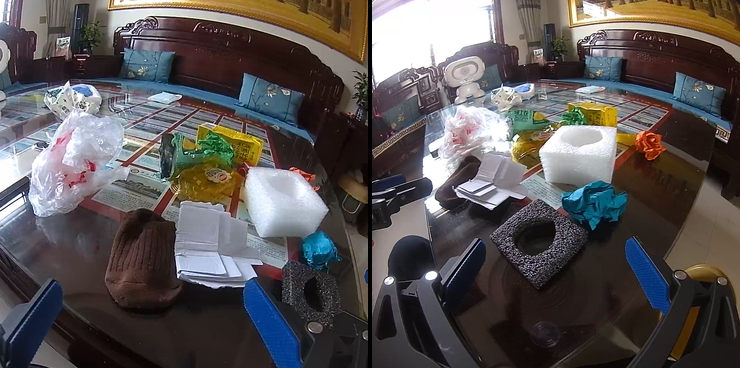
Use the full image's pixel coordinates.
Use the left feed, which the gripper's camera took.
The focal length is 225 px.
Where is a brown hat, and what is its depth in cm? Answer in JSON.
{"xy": [143, 262], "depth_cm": 17.4}
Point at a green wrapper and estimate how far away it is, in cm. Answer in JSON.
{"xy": [188, 153], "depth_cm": 31.0}
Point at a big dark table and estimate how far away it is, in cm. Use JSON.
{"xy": [206, 346], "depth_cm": 14.4}
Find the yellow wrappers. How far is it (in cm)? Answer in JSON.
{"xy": [205, 182], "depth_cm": 26.4}
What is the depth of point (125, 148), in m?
0.372
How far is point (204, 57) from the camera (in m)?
1.515
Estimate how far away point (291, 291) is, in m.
0.161
